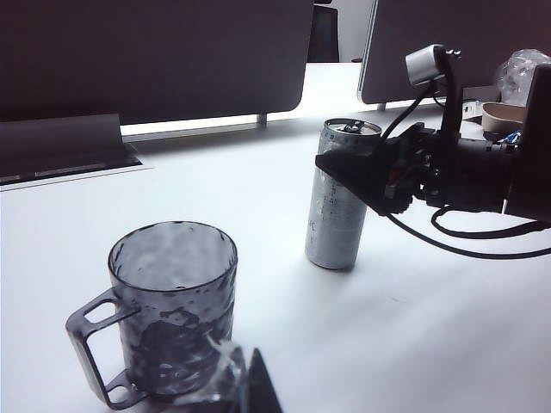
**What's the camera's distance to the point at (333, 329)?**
12.9in

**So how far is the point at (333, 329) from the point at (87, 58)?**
21.1in

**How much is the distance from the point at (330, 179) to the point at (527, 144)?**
6.1in

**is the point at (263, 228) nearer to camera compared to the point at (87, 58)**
Yes

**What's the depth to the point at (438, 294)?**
15.1in

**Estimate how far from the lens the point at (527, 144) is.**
11.0in

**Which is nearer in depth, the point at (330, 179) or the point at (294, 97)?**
The point at (330, 179)

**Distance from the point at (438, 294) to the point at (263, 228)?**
8.0in

